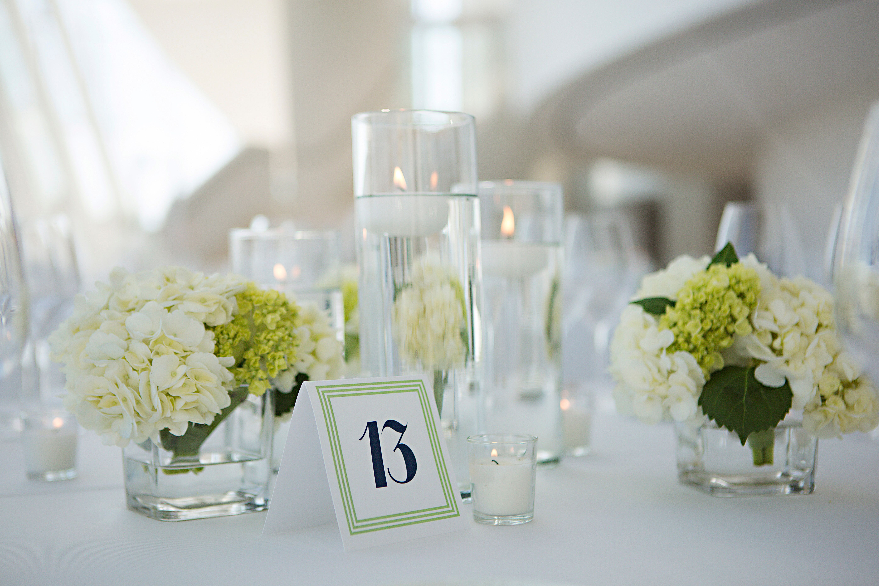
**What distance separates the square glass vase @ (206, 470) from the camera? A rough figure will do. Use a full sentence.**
The range from the camera to the square glass vase @ (206, 470) is 869 mm.

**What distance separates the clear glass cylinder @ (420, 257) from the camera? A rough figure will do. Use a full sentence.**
The range from the camera to the clear glass cylinder @ (420, 257) is 916 mm.

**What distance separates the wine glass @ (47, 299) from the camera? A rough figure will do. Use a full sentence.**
The range from the camera to the wine glass @ (47, 299) is 1347 mm.

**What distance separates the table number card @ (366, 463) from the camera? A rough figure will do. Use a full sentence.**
The range from the camera to the table number card @ (366, 463) is 823 mm.

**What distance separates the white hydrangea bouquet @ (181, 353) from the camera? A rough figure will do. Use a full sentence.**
The range from the camera to the white hydrangea bouquet @ (181, 353) is 835 mm.

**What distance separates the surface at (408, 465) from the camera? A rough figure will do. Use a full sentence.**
The range from the camera to the surface at (408, 465) is 839 mm.

